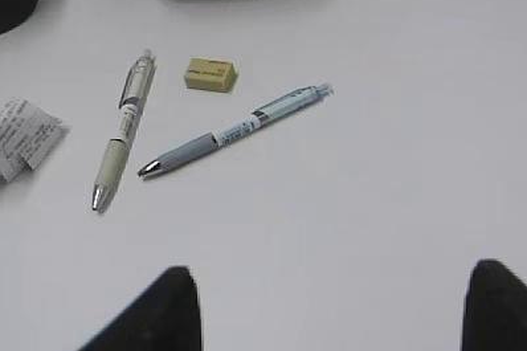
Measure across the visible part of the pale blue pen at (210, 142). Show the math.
Physical size ≈ 14.3 cm
Edges: (140, 176), (329, 85)
Size in pixels = √((329 - 140)² + (176 - 85)²) = 210 px
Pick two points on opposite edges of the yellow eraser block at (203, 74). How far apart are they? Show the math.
Physical size ≈ 3.5 cm
Edges: (185, 72), (235, 78)
Size in pixels = √((235 - 185)² + (78 - 72)²) = 50 px
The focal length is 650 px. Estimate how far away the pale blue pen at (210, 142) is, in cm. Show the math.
Depth = focal length × physical size / size in pixels = 650 × 14.3 / 210 = 44.3 cm
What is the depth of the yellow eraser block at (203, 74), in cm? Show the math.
Depth = focal length × physical size / size in pixels = 650 × 3.5 / 50 = 45.5 cm
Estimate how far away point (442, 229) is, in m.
0.39
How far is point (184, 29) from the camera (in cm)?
51.2
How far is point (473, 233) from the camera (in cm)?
38.4
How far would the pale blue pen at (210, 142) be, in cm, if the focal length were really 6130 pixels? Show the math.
Depth = focal length × physical size / size in pixels = 6130 × 14.3 / 210 = 417.4 cm
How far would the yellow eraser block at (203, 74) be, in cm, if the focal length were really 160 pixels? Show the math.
Depth = focal length × physical size / size in pixels = 160 × 3.5 / 50 = 11.2 cm
